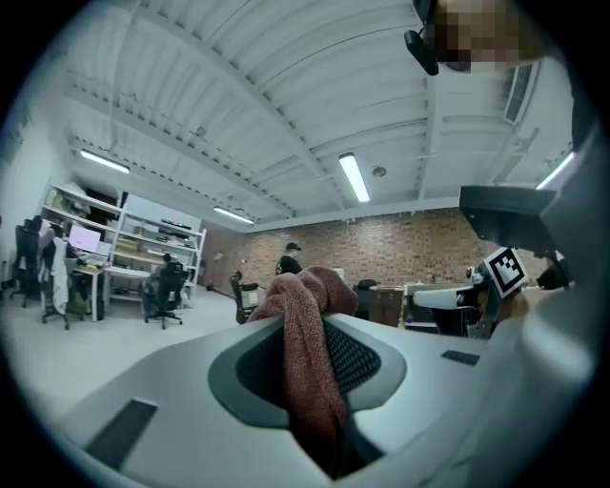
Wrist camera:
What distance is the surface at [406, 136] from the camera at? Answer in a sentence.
I'd say 2.09 meters.
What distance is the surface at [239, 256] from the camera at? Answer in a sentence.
I'd say 7.22 meters.
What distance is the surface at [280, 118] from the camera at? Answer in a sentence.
I'd say 2.05 meters.
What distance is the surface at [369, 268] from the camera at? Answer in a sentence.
I'd say 3.88 meters.
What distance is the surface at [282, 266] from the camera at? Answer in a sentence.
I'd say 3.36 meters.
